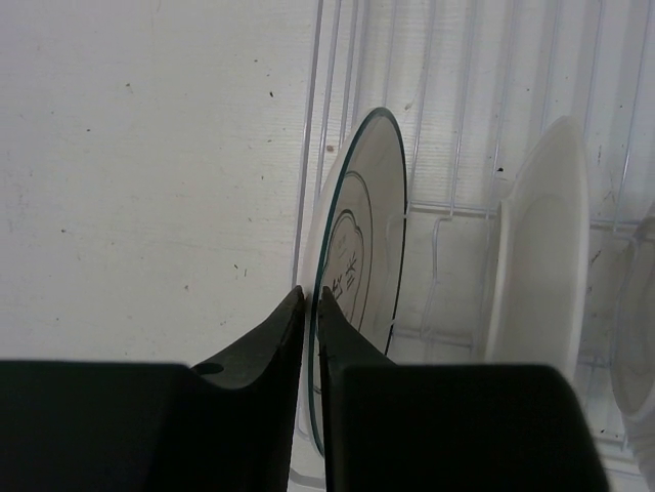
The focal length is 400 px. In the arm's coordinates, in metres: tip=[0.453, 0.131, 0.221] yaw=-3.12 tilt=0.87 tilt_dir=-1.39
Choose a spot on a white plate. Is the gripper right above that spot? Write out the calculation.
White plate: pixel (517, 310)
Where the gripper would land: (365, 264)
Offset right in the image ≈ 0.081 m
Offset up in the image ≈ -0.008 m
Image right, in the arm's axes = (cos(yaw), sin(yaw)) = (cos(-3.12), sin(-3.12)) = (-1.000, -0.022)
Image up, in the arm's axes = (-sin(yaw), cos(yaw)) = (0.022, -1.000)
Move = offset right × image right + offset up × image up = 0.081 × (-1.000, -0.022) + (-0.008) × (0.022, -1.000) = (-0.081, 0.006) m
New position = tip + move = (0.453, 0.131) + (-0.081, 0.006) = (0.372, 0.137) m
Distance to move = √((-0.081)² + 0.006²) = 0.081 m
Lined up (within 0.02 m)? 0.081 ≥ 0.02, so no
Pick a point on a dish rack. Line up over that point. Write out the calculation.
Dish rack: pixel (474, 76)
Where the gripper would land: (365, 264)
Offset right in the image ≈ 0.088 m
Offset up in the image ≈ 0.156 m
Image right, in the arm's axes = (cos(yaw), sin(yaw)) = (cos(-3.12), sin(-3.12)) = (-1.000, -0.022)
Image up, in the arm's axes = (-sin(yaw), cos(yaw)) = (0.022, -1.000)
Move = offset right × image right + offset up × image up = 0.088 × (-1.000, -0.022) + 0.156 × (0.022, -1.000) = (-0.085, -0.158) m
New position = tip + move = (0.453, 0.131) + (-0.085, -0.158) = (0.368, -0.027) m
Distance to move = √((-0.085)² + (-0.158)²) = 0.179 m
Lined up before moving (within 0.02 m)? 0.179 ≥ 0.02, so no
